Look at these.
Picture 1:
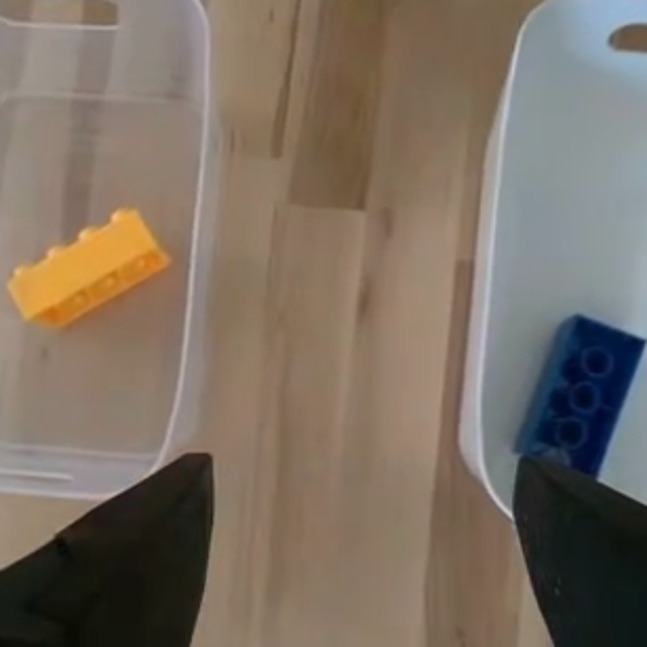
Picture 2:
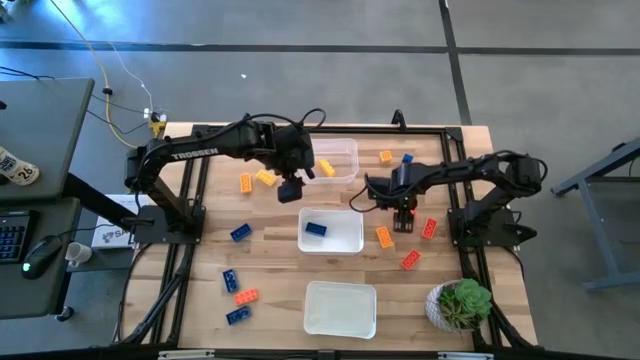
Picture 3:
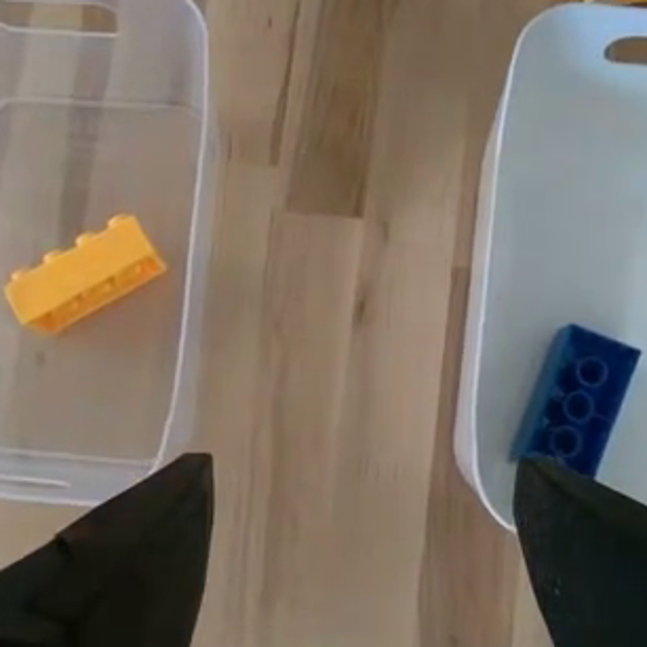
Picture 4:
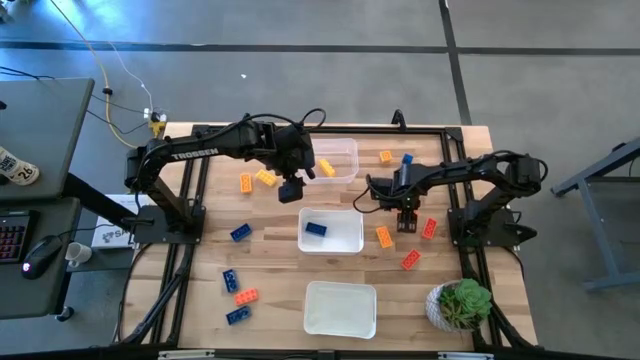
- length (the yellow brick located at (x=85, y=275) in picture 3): 65mm.
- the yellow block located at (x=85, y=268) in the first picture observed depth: 294mm.
